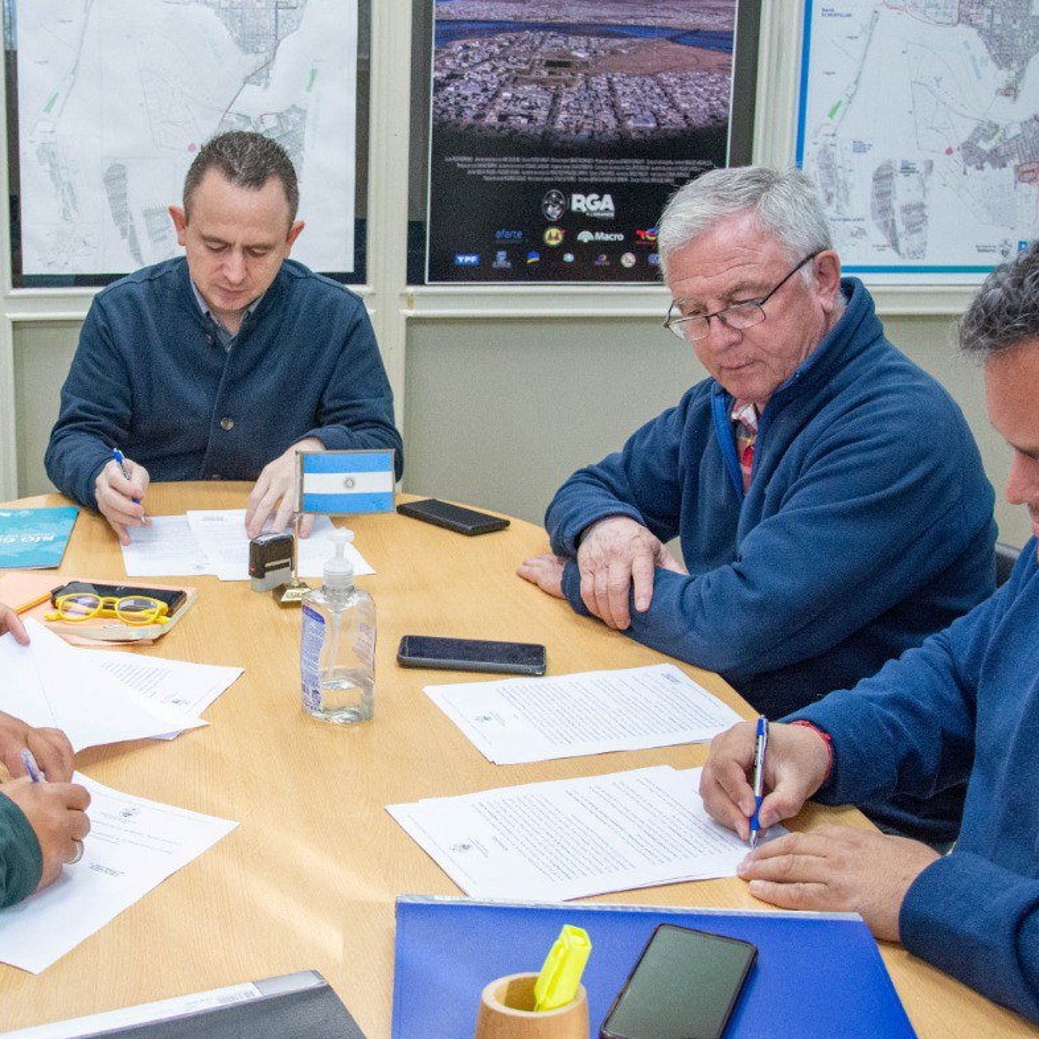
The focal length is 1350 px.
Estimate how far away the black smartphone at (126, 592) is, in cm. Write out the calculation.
Edges: (52, 593), (184, 604)
True span across the line of sight ≈ 19.8 cm
Apparent span = sqrt((184 - 52)^2 + (604 - 593)^2) = 132 px
Depth = focal length * true span / apparent span = 1350 * 19.8 / 132 = 202.5 cm
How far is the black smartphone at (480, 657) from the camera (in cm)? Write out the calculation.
Edges: (397, 650), (546, 660)
True span across the line of sight ≈ 19.9 cm
Apparent span = sqrt((546 - 397)^2 + (660 - 650)^2) = 149 px
Depth = focal length * true span / apparent span = 1350 * 19.9 / 149 = 180.3 cm
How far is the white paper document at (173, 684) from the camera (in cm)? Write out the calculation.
Edges: (83, 651), (242, 674)
True span across the line of sight ≈ 20.5 cm
Apparent span = sqrt((242 - 83)^2 + (674 - 651)^2) = 161 px
Depth = focal length * true span / apparent span = 1350 * 20.5 / 161 = 171.9 cm
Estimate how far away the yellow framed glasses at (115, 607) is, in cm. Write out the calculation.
Edges: (51, 605), (169, 611)
True span across the line of sight ≈ 16.9 cm
Apparent span = sqrt((169 - 51)^2 + (611 - 605)^2) = 118 px
Depth = focal length * true span / apparent span = 1350 * 16.9 / 118 = 193.3 cm
